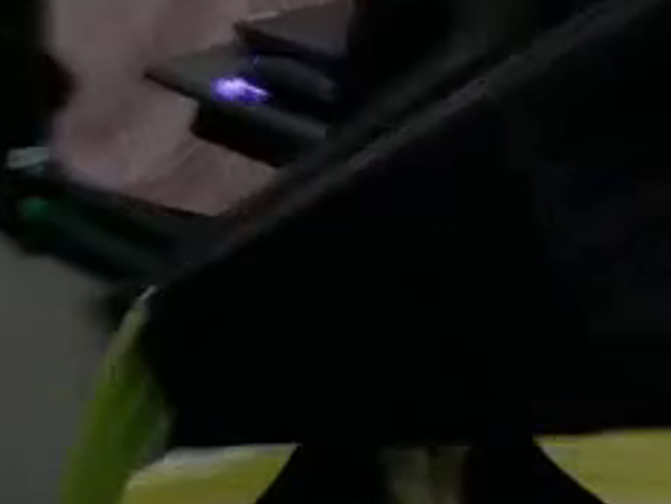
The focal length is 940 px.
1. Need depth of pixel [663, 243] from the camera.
8 centimeters
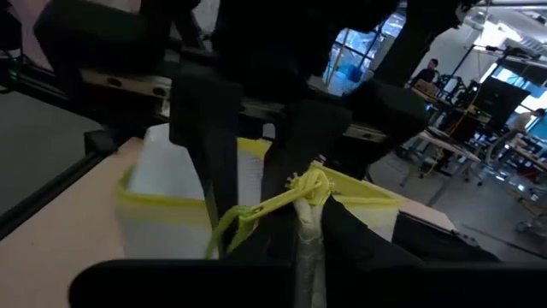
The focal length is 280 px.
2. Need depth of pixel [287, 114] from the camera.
14 centimeters
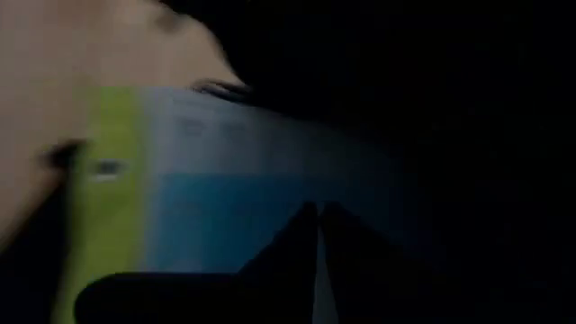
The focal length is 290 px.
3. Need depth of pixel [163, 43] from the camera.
28 centimeters
